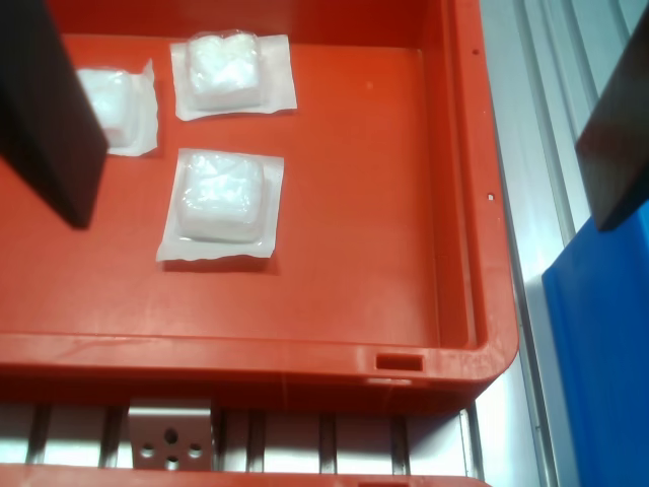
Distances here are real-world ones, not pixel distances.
Straight-line distance, point (576,411) to point (251,116): 281 mm.
The distance between the lens and point (278,187) is 406 mm.
Looking through the camera, point (576,411) is about 342 mm away.
The distance from the camera to point (80,238) is 391 mm.
Measured from the camera, point (207,246) is 383 mm away.
In this image, the depth of point (438,227) is roughly 385 mm.
Measured point to point, point (278,187) and point (438,227) are 107 mm apart.
